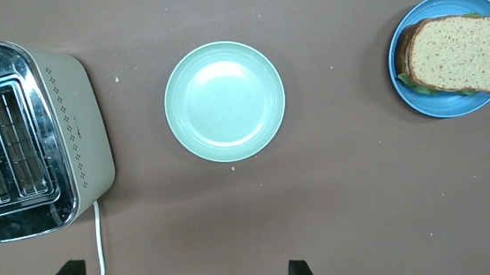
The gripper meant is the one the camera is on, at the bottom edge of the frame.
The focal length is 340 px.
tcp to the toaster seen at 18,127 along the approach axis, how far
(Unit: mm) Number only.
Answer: 274
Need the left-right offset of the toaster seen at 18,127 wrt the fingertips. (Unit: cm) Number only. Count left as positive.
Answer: +23.5
